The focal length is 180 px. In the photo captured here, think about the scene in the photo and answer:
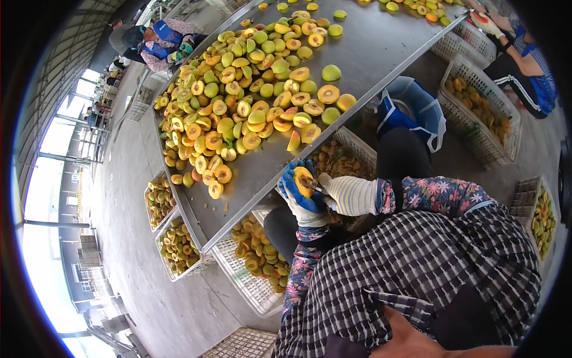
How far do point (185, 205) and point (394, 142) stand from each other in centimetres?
81.2

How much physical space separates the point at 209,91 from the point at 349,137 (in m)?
0.588

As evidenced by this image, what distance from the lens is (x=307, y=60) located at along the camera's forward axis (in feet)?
1.978

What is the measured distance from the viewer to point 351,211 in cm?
34.2

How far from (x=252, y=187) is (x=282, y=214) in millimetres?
165

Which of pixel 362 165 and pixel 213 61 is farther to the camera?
pixel 362 165

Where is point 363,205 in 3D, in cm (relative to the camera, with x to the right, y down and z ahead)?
(13.2, 4.4, 32.9)

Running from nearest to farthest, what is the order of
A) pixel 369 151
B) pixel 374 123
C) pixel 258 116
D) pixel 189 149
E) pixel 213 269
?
1. pixel 258 116
2. pixel 369 151
3. pixel 189 149
4. pixel 374 123
5. pixel 213 269

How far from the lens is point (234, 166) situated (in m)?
0.658

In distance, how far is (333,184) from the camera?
1.185 feet

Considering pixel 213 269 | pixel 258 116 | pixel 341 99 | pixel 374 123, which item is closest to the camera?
pixel 341 99

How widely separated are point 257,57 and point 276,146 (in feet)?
1.220

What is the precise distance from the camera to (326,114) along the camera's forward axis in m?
0.516

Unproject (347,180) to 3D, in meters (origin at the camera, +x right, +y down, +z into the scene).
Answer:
(0.106, -0.004, 0.358)

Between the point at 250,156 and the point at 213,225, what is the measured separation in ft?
1.040

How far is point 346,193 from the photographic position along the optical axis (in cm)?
34.2

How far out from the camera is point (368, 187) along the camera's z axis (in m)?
0.334

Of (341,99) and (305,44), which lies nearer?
(341,99)

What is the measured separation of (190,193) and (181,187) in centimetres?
7.2

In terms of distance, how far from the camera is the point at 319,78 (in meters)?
0.575

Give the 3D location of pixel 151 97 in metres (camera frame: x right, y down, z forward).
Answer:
(-2.228, -1.347, 2.009)

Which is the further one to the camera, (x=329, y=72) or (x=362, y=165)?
(x=362, y=165)

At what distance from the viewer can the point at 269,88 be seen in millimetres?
597
